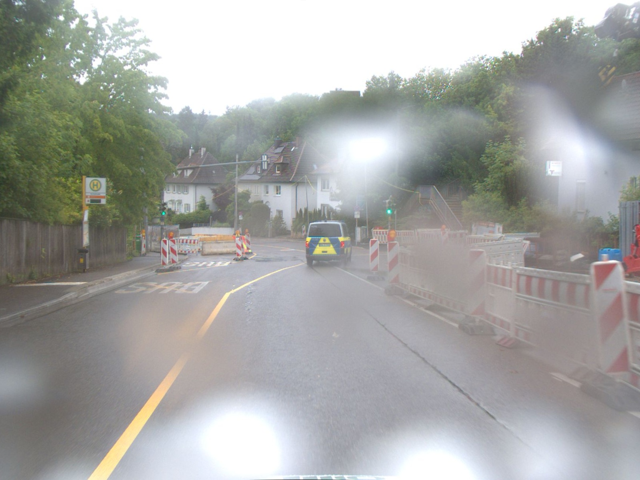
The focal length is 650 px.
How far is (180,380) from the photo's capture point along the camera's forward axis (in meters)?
6.83

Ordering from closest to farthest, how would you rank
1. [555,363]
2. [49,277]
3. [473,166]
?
[555,363], [49,277], [473,166]

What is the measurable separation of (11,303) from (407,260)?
30.8ft

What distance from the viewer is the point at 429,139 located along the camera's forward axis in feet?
170

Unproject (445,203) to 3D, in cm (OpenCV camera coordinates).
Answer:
(864, -240, 4488)

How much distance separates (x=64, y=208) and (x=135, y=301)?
7.73m

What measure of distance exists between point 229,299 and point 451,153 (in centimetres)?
3392

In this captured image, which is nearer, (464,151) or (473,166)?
(473,166)

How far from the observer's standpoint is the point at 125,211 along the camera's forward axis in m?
28.9

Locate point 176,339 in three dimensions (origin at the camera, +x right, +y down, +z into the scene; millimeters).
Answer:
(-2145, 1408, 9588)

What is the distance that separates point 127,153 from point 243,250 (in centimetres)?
882

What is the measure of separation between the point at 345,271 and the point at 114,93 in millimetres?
14324

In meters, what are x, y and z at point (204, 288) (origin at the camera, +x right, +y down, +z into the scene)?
(-3.22, 1.28, 17.90)

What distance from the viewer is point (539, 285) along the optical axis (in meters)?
8.61

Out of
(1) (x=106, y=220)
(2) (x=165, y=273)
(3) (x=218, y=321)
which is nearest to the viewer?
(3) (x=218, y=321)

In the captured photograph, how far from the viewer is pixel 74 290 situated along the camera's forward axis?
15.7 metres

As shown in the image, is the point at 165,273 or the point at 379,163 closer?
the point at 165,273

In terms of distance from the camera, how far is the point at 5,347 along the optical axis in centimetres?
888

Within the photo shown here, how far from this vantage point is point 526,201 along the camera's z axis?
31887 millimetres

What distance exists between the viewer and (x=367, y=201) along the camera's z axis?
167 feet

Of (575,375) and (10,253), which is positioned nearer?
(575,375)

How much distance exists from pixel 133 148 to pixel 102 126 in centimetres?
165

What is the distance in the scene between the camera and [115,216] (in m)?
28.2
